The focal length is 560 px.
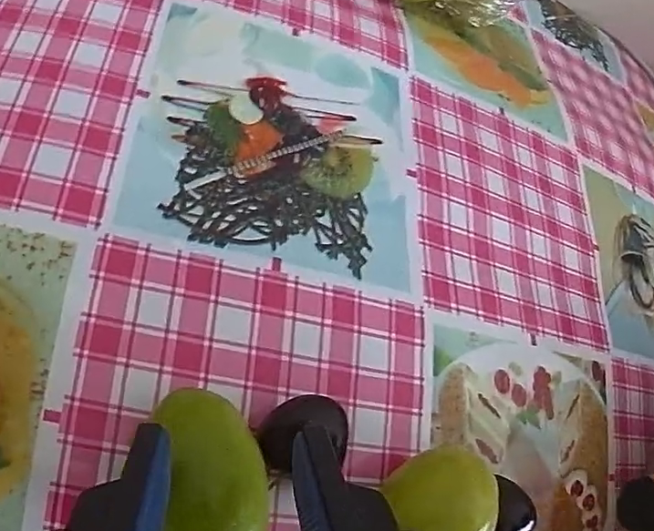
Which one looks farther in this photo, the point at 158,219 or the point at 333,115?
the point at 333,115

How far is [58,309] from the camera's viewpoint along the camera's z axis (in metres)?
0.153

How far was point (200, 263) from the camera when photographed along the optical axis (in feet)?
0.587

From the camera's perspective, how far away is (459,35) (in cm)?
30.8

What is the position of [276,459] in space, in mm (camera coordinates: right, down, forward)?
(-13, 55, 152)

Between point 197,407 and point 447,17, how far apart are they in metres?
0.277

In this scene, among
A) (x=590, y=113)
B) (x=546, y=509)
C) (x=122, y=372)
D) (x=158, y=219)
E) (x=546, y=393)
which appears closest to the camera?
(x=122, y=372)

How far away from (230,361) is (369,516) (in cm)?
9.6

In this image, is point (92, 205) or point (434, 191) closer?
point (92, 205)

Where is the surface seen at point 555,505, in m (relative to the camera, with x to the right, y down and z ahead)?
(0.101, 0.099, 0.209)

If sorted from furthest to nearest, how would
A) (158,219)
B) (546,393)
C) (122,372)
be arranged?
1. (546,393)
2. (158,219)
3. (122,372)

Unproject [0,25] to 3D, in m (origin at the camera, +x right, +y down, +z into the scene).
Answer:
(-0.124, -0.098, 0.179)

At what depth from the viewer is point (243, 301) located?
0.592 feet

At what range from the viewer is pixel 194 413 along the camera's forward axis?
0.442 ft

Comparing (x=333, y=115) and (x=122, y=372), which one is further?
(x=333, y=115)

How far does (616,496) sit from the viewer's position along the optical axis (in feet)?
0.751

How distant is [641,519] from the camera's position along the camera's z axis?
0.492ft

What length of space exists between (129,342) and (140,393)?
0.016 m

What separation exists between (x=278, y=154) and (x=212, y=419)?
112mm

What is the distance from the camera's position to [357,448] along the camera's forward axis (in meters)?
0.179

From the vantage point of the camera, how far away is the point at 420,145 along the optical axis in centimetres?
25.0

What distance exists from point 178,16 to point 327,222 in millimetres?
110

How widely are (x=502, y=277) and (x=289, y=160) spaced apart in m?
0.106
